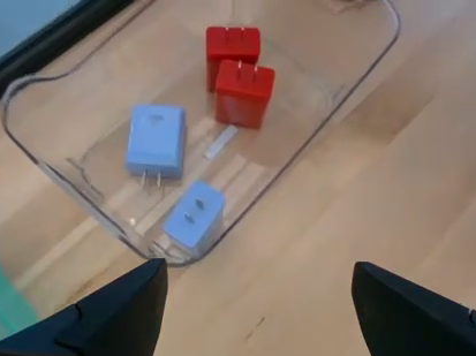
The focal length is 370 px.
- How wide is the blue block at (155, 154) where the fingers would close on it?
a. 0.004 metres
b. 0.021 metres
c. 0.045 metres
d. 0.010 metres
- c
- If I'm looking through this camera, how far away is the blue block at (155, 154)?
a. 0.311 metres
b. 0.163 metres
- a
- Tell me how far into the scene the red block at (232, 42) sits, measured from the camera.
a. 0.308 metres
b. 0.183 metres
- a
